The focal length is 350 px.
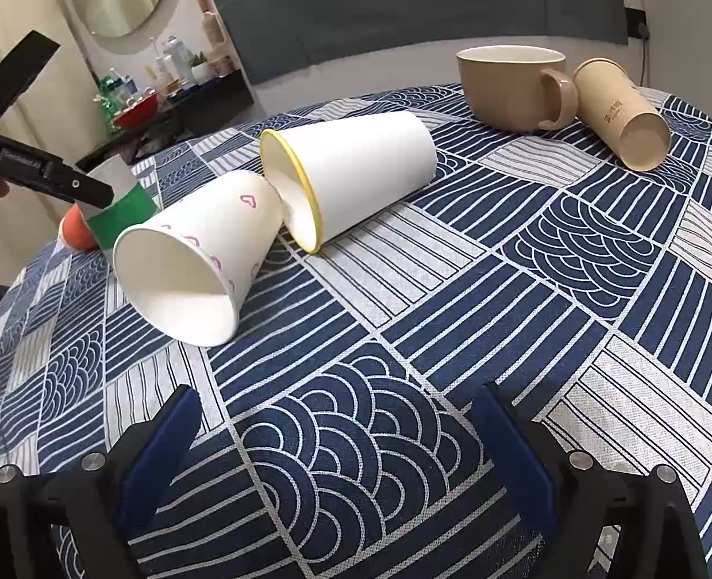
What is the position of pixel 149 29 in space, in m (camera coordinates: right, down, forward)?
(-0.713, -0.935, 0.838)

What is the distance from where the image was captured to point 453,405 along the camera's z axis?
0.398 feet

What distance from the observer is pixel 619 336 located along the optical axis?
0.117m

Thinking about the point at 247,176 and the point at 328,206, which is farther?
the point at 247,176

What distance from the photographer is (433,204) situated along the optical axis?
212mm

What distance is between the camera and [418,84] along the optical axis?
864 millimetres

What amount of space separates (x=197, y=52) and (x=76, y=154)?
604 millimetres

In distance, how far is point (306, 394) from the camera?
0.459ft

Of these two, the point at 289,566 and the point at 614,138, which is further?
the point at 614,138

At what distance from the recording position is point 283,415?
5.32 inches

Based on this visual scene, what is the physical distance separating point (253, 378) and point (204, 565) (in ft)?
0.284

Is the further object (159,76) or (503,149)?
(159,76)

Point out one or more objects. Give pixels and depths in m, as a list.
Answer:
- yellow-rimmed cup [350,173]: 0.173 m

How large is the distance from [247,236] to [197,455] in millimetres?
106

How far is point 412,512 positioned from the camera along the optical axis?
9.7 cm

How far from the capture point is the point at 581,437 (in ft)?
0.316

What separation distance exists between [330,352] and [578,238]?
142 mm

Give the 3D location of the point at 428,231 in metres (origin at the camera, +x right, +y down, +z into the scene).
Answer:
(0.041, -0.033, 0.195)
